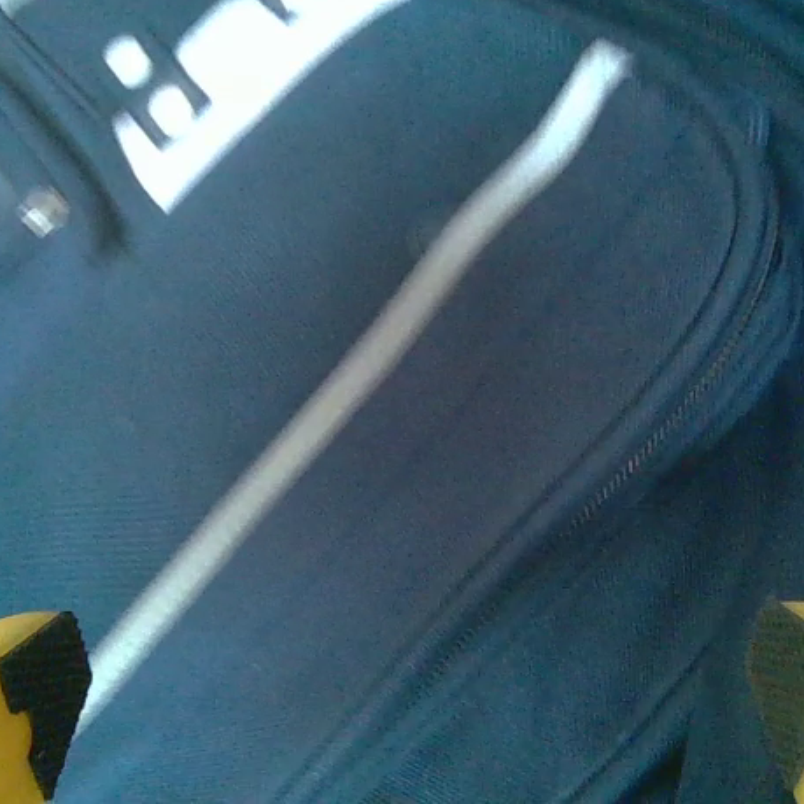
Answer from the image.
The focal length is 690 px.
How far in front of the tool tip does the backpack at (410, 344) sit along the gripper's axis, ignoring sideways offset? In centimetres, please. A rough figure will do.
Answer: 8 centimetres
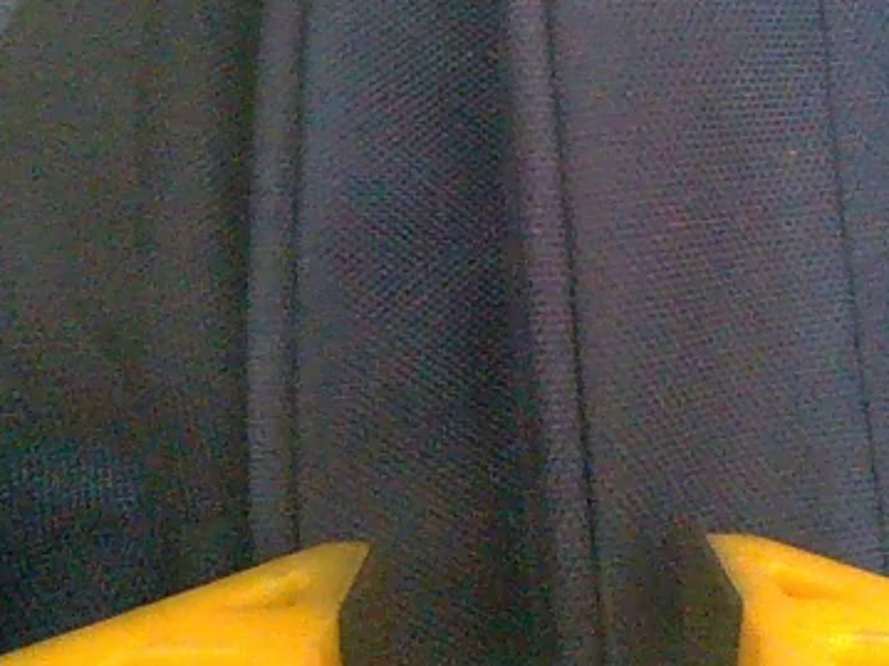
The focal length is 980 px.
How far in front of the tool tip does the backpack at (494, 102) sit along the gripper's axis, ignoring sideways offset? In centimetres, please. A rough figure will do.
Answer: 3 centimetres
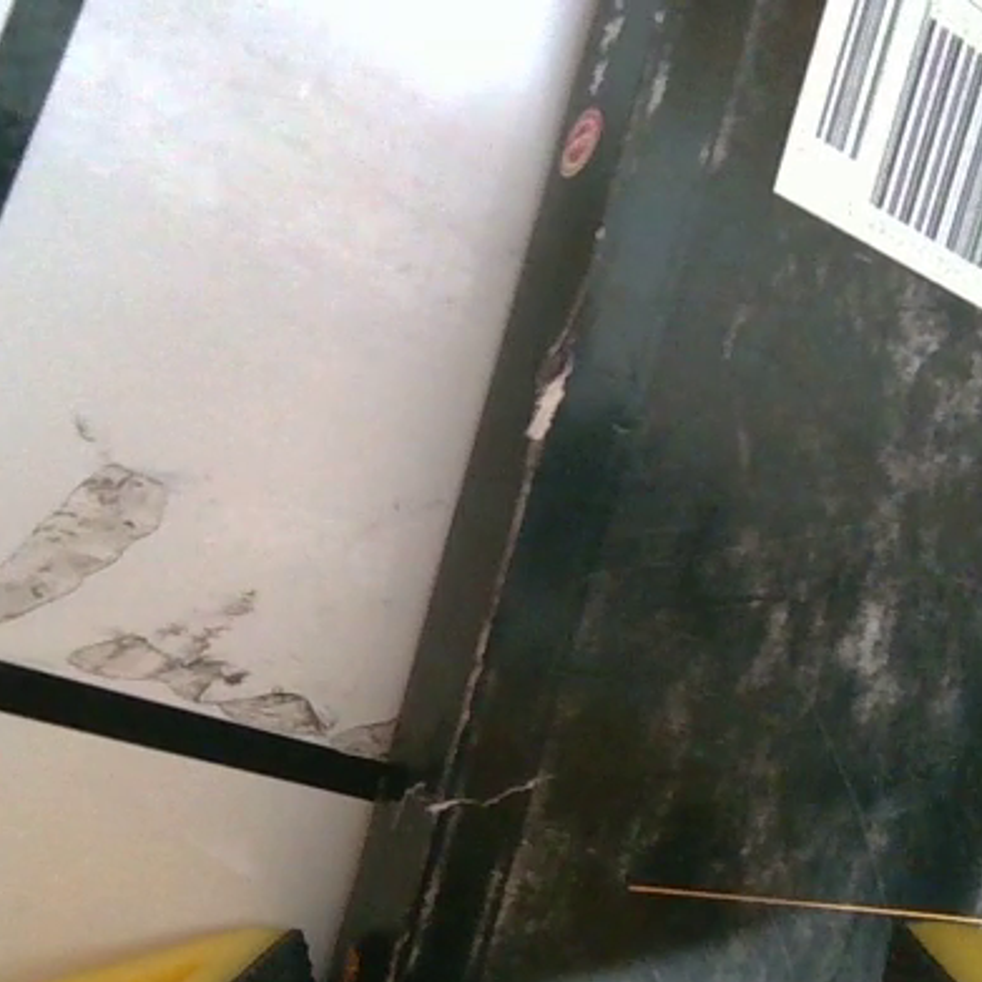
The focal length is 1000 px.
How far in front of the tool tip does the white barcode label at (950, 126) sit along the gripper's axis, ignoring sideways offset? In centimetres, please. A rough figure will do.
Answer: 4 centimetres
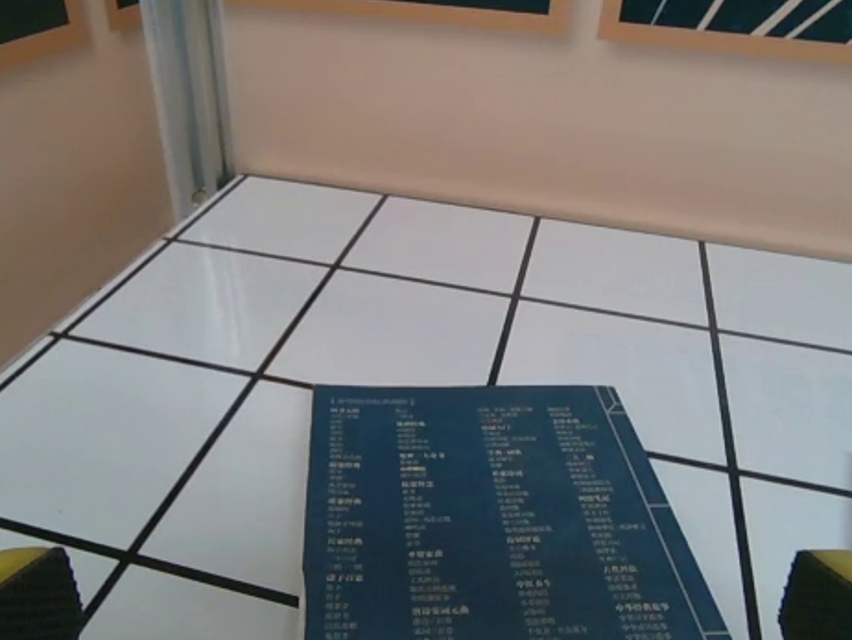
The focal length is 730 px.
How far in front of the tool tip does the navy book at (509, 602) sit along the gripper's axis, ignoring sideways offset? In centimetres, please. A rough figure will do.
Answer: 9 centimetres
